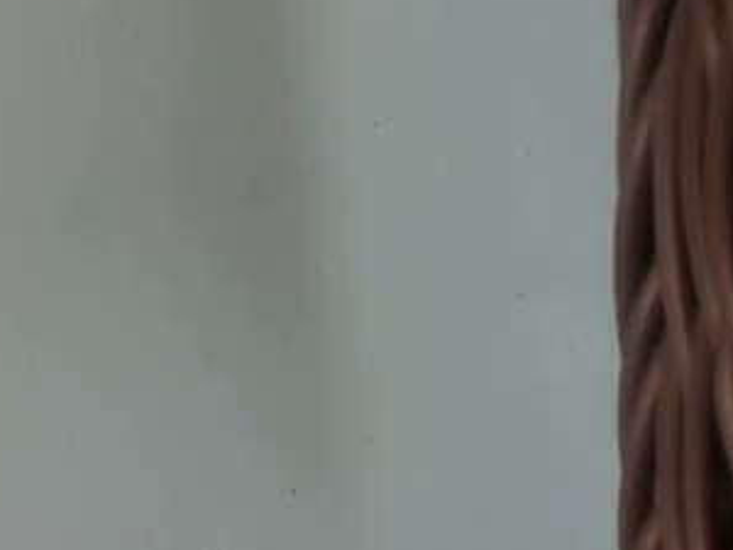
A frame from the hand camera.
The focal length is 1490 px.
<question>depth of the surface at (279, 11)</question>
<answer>~0.365m</answer>
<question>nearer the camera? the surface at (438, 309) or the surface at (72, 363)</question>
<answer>the surface at (72, 363)</answer>
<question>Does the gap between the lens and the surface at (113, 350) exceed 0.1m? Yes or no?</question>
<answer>yes</answer>
